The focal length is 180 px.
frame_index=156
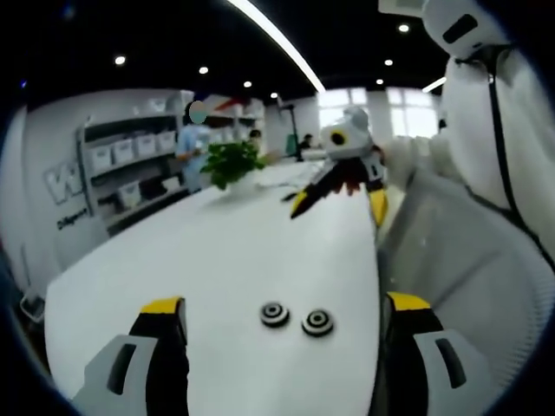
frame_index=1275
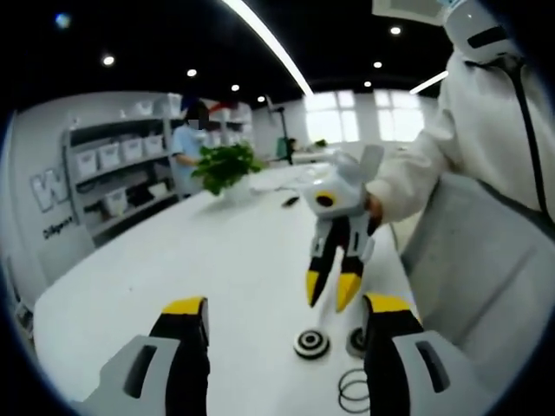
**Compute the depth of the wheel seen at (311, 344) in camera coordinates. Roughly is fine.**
17 cm

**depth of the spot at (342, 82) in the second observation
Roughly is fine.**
392 cm

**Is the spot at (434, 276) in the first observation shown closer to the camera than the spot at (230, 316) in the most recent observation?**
yes

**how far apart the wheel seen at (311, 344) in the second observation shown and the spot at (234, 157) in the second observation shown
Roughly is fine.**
76 cm

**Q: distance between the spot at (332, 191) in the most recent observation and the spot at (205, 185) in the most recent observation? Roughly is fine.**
72 cm

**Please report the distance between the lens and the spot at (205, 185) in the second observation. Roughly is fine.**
80 cm

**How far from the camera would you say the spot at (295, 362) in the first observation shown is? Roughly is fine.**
17 cm

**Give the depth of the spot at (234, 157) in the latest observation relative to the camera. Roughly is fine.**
78 cm

